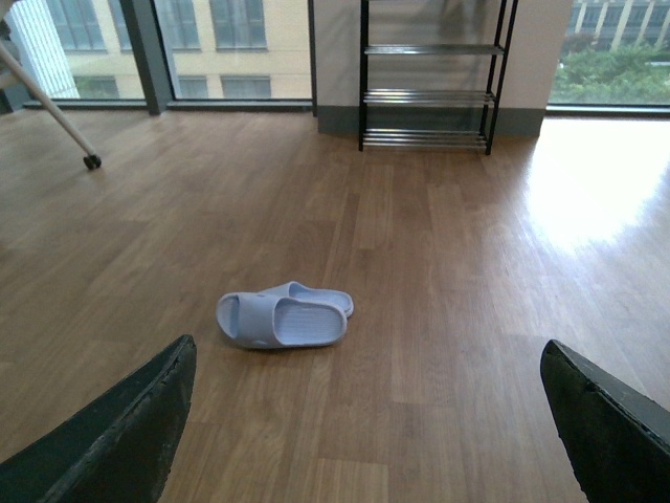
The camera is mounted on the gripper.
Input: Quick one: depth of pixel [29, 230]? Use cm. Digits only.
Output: 115.8
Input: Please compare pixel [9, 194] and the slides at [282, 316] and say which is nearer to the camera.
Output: slides at [282, 316]
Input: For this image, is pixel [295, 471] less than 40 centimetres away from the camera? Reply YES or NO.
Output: NO
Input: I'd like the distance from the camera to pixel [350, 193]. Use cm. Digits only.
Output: 133.2
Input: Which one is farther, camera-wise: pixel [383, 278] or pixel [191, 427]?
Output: pixel [383, 278]
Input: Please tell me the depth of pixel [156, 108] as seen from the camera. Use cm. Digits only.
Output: 215.2
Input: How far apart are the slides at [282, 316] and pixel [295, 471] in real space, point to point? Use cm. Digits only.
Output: 26.5
